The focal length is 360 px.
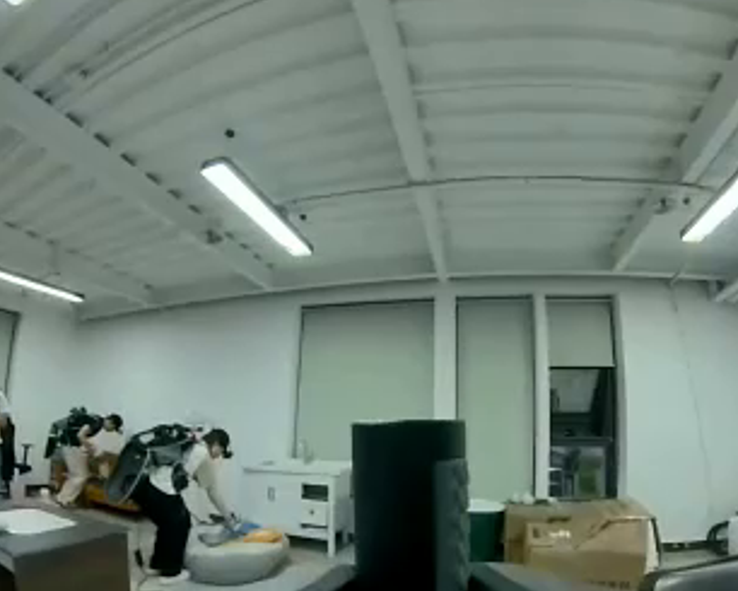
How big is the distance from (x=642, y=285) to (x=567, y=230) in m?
1.16

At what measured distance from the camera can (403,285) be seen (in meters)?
4.00

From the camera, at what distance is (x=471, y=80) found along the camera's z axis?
6.011ft

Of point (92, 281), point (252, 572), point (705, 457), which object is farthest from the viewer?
point (92, 281)

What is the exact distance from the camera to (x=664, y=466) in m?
2.50

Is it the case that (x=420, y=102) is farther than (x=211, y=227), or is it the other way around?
(x=211, y=227)

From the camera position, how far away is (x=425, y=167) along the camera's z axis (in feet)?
7.82

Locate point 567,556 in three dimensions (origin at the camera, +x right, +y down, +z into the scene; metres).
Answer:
(1.195, 1.518, 1.603)

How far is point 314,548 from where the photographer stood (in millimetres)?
2819

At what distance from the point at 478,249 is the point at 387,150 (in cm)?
158.3

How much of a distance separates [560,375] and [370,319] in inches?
82.94

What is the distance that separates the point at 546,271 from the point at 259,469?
3.40 metres

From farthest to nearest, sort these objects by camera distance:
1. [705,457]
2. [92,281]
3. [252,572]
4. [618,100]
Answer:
[92,281] > [705,457] > [252,572] > [618,100]

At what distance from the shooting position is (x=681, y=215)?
244.1 centimetres

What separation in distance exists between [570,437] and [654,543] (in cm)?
164.6

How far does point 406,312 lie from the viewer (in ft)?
12.88

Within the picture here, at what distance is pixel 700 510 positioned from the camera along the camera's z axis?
86.83 inches

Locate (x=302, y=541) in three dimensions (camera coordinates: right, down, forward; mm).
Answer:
(-706, 2337, 2981)

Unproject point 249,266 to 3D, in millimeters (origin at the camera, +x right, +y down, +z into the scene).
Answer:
(-1220, -319, 3772)

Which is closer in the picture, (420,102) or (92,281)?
(420,102)

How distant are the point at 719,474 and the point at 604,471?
1204 millimetres

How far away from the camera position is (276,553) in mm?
2300

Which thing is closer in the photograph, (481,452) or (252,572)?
(252,572)
